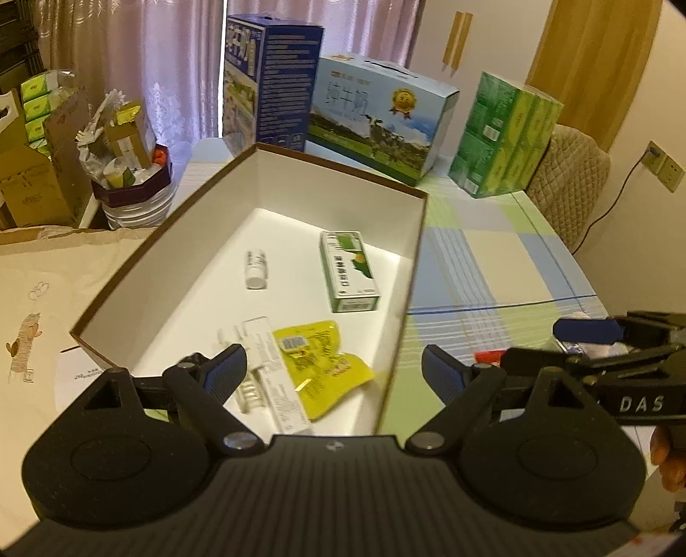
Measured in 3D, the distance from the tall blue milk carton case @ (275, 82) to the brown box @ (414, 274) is 33.4cm.
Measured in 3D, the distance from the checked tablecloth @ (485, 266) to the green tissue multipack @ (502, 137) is 26.8cm.
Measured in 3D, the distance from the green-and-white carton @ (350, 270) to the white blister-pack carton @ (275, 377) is 17.1cm.
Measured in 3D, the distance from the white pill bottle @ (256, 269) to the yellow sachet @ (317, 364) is 14.2cm.
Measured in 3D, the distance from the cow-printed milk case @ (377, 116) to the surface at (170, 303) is 48.6cm.
